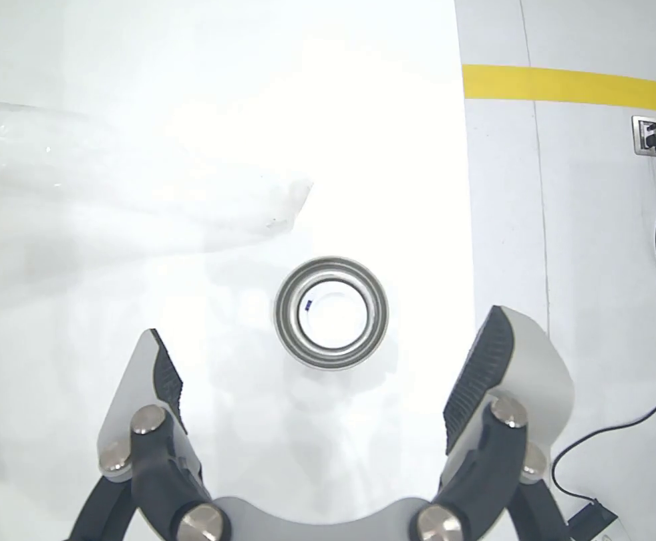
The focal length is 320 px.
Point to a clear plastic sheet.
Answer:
[118,164]

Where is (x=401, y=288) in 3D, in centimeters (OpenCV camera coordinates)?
(4.9, 1.4, 21.7)

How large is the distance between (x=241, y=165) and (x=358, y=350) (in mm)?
157

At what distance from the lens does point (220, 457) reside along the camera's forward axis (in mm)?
208

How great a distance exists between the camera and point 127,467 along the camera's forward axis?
0.07m

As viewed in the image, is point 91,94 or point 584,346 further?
point 584,346

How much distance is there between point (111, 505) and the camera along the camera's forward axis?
7.1 centimetres

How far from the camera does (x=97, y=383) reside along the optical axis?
8.26 inches

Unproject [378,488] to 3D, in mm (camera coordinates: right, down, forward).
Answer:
(34, 150, 209)

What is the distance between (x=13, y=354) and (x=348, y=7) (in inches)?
13.00

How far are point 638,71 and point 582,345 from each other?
90.0 centimetres

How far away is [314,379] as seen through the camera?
0.21 meters

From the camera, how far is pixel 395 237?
22.0 centimetres

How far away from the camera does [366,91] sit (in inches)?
8.91

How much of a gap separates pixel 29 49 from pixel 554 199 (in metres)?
1.08

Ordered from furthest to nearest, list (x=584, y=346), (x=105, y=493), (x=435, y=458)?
1. (x=584, y=346)
2. (x=435, y=458)
3. (x=105, y=493)

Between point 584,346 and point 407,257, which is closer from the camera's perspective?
point 407,257

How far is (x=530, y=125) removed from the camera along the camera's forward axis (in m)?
0.91
